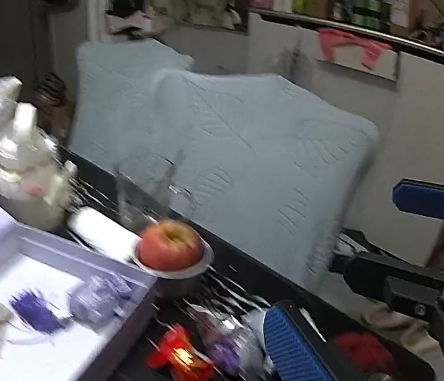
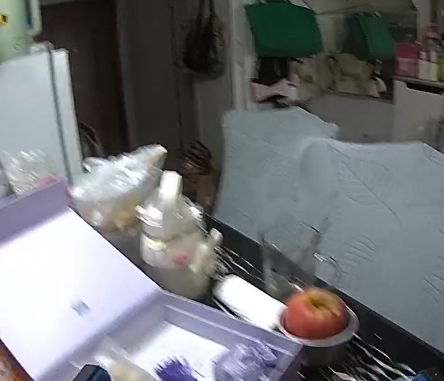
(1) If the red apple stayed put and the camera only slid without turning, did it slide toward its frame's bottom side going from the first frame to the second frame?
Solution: No
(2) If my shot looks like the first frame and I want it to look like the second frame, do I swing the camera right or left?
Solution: Left
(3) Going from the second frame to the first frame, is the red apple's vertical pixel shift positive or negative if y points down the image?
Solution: Negative
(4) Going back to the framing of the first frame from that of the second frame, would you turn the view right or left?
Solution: Right
